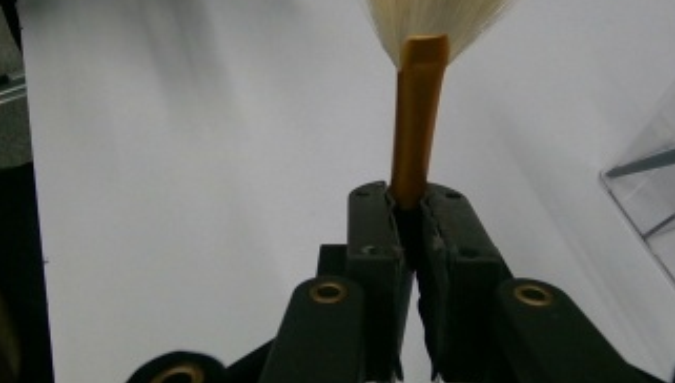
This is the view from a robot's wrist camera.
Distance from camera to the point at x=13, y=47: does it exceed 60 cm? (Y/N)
Y
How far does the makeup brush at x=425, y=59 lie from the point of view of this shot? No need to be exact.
~8 cm
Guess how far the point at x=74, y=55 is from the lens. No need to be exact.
~33 cm
